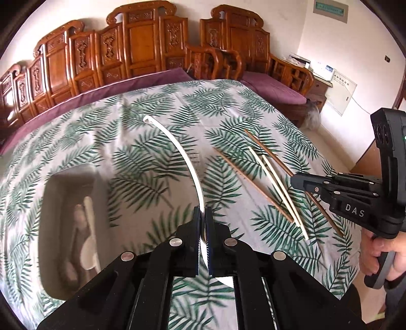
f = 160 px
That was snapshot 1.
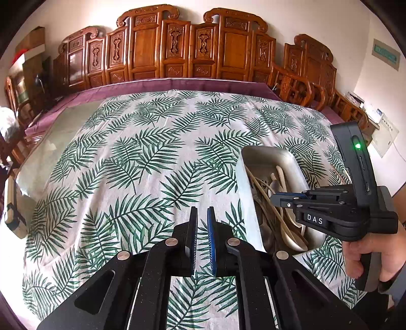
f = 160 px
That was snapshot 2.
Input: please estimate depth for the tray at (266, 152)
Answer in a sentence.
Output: It's about 11.9 inches away.
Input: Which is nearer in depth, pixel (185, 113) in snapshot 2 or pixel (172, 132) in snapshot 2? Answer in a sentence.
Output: Pixel (172, 132) in snapshot 2 is closest.
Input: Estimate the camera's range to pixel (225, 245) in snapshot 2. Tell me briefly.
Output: 3.1 inches, roughly.
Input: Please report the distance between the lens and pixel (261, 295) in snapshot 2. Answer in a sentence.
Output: It's 1.7 inches away.
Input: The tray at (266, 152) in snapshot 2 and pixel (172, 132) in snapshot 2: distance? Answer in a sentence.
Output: It comes to 9.1 inches.
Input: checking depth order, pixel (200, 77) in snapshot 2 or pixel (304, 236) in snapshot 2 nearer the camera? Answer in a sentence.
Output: It's pixel (304, 236) in snapshot 2.
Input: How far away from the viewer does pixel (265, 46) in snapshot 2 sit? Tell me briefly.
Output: Estimated at 34.8 inches.
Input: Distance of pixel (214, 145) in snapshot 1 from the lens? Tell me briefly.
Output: Depth: 12.7 inches.
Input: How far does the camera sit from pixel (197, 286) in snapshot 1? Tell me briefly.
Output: Roughly 6.4 inches.
